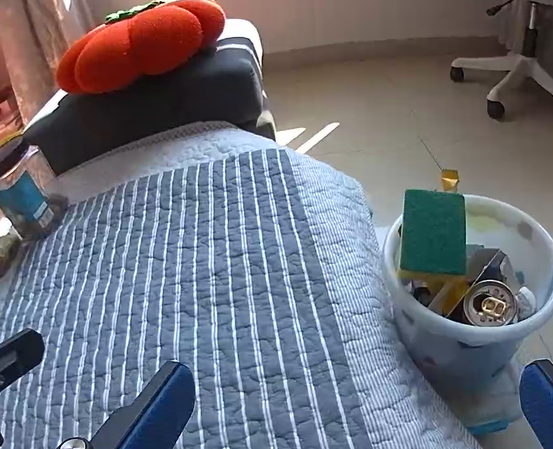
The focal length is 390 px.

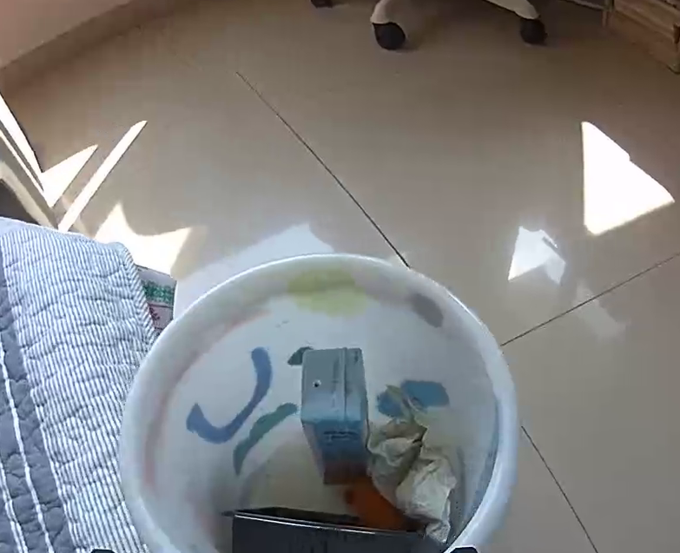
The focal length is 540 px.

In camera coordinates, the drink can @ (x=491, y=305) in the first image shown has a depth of 301 mm.
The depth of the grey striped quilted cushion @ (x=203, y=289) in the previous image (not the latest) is 438 mm.
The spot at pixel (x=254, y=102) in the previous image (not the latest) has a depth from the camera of 738 mm.
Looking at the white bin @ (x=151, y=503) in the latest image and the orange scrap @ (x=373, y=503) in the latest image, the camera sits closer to the white bin.
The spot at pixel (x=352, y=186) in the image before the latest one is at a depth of 564 mm.
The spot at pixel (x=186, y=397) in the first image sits 107 mm from the camera.
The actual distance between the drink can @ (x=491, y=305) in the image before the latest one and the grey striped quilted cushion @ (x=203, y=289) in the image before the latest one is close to 303 mm.
